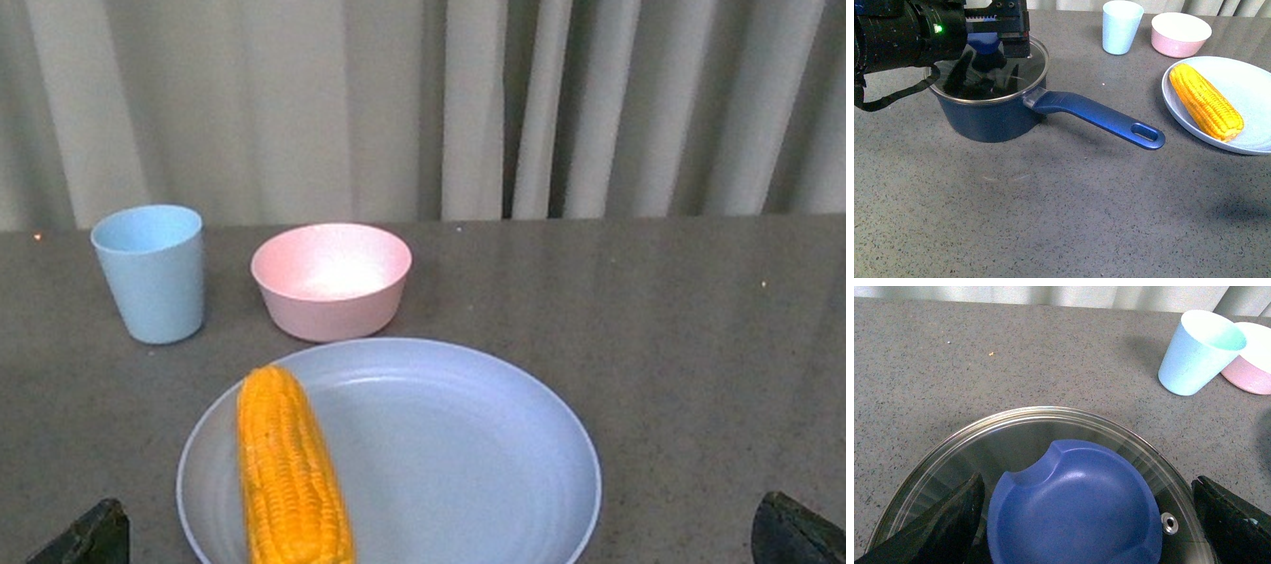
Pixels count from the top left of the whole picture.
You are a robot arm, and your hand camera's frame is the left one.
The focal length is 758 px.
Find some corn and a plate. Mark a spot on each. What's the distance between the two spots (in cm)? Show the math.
Corn: pixel (296, 486), depth ~ 35.8 cm
Plate: pixel (471, 491), depth ~ 41.1 cm
Offset in the image plane ~ 9.0 cm
Depth offset = 41.1 - 35.8 = 5.3 cm
Distance = sqrt(offset in the image plane**2 + depth offset**2) = sqrt(9.0**2 + 5.3**2) = 10.4 cm
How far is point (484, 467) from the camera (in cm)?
42.5
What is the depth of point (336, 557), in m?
0.337
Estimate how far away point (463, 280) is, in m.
0.617
